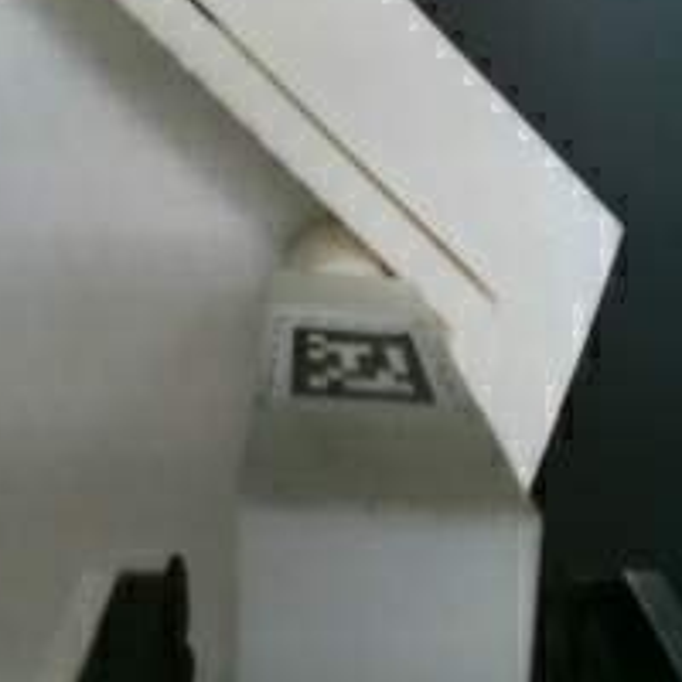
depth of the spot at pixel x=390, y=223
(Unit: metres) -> 0.113 m
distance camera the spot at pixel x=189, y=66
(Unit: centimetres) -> 10.5 cm
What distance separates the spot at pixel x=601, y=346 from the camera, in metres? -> 0.151 m
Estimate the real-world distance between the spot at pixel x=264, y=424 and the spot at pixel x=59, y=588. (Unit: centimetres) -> 11.6 cm
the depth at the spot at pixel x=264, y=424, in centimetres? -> 6.4 cm
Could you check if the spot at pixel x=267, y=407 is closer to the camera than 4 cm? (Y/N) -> N
